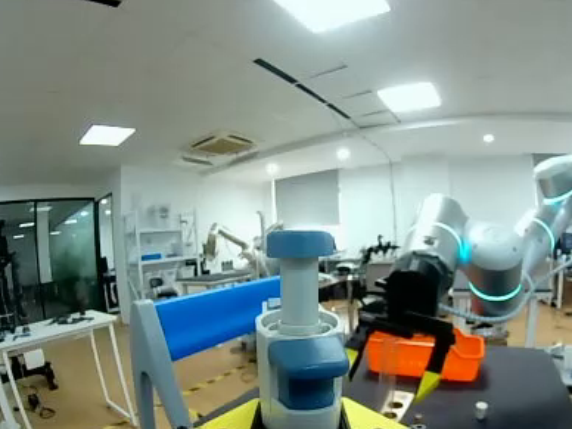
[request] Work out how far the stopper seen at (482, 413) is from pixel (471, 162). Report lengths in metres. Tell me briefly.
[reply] The Euclidean distance from the stopper seen at (482, 413) to pixel (471, 162) measures 5.362 metres.
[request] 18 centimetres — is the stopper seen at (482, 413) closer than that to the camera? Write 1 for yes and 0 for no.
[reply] 0
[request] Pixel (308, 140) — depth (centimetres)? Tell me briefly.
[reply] Pixel (308, 140) lies at roughly 464.5 centimetres from the camera.
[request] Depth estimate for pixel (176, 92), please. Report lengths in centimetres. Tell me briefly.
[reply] The camera is separated from pixel (176, 92) by 278.4 centimetres.
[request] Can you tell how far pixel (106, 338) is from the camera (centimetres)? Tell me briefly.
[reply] In this image, the depth of pixel (106, 338) is roughly 355.7 centimetres.
